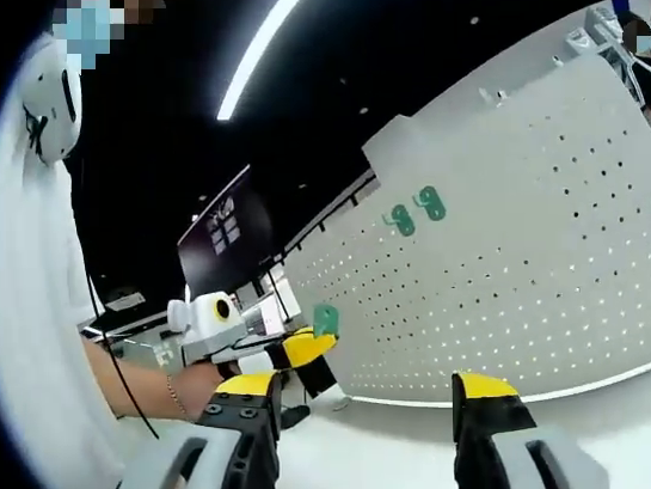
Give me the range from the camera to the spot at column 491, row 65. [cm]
Roughly 173.0 cm from the viewpoint.
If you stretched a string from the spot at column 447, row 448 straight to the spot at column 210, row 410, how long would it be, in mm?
My estimate is 336 mm.
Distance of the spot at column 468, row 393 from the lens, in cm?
Depth: 7.5 cm.
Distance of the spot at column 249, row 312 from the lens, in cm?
That's 104.0 cm.
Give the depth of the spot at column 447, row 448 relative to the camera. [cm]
Depth: 22.9 cm.
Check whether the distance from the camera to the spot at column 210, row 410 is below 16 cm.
yes
